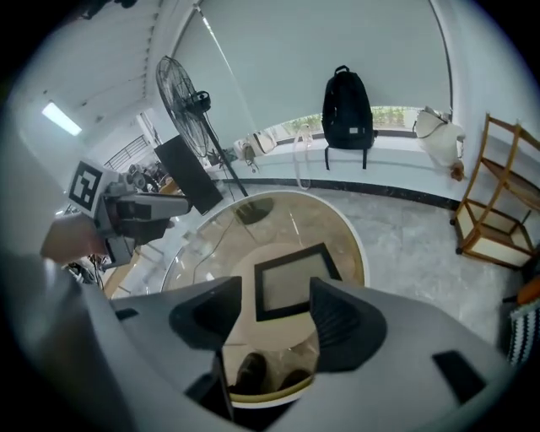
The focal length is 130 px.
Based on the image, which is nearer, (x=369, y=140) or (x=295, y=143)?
(x=369, y=140)

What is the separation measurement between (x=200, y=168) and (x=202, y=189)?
28.3cm

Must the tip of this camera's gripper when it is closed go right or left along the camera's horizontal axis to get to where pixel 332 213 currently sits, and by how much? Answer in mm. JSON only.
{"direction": "right", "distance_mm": 157}

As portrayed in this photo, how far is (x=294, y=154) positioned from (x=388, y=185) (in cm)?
79.1

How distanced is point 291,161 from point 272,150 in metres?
0.336

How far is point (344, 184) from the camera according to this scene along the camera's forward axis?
0.972 metres

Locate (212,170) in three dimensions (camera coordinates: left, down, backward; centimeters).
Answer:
(123.0, -87.9, -227.3)

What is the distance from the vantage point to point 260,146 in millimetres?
1245

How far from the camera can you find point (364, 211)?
0.795 m

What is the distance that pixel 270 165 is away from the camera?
1332 millimetres

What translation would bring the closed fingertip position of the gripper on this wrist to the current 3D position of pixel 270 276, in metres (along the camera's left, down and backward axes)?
(0.001, 0.067, -0.124)

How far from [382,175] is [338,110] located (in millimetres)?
535

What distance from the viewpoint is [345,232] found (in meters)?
0.262

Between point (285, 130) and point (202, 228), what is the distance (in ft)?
5.150

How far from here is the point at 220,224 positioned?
1.745 ft

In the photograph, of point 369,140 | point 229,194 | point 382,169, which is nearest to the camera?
point 369,140

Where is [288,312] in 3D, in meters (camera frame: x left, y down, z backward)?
(-0.023, 0.158, -0.174)

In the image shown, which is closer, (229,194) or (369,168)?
(369,168)

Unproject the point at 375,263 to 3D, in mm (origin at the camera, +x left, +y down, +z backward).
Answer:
(-527, 256, -532)

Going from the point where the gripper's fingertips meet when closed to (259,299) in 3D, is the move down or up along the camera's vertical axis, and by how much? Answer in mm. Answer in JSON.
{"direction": "down", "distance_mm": 100}

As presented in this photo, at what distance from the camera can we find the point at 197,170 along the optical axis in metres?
1.444

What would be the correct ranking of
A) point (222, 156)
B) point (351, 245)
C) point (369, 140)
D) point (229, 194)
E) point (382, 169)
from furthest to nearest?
point (229, 194) → point (222, 156) → point (382, 169) → point (369, 140) → point (351, 245)

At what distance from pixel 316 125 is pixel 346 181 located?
0.626 meters

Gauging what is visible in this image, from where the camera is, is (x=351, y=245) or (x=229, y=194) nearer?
(x=351, y=245)

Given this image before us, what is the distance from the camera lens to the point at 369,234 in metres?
0.661

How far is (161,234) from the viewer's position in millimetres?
188

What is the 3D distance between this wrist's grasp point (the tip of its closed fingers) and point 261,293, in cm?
13.9
